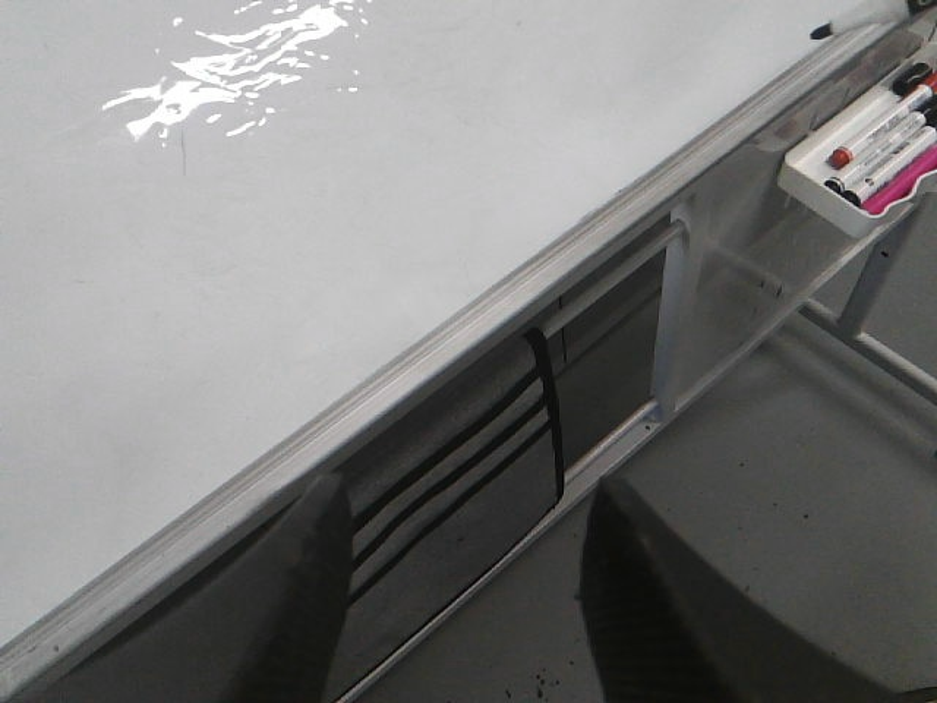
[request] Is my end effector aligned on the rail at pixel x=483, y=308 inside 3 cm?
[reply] No.
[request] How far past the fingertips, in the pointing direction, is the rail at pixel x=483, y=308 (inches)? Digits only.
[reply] 9.3
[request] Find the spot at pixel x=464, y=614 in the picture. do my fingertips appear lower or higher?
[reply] Higher.
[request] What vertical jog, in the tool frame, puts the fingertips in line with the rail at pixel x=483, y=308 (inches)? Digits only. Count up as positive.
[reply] -1.8
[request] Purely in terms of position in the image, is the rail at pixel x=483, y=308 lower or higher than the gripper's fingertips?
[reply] Higher.
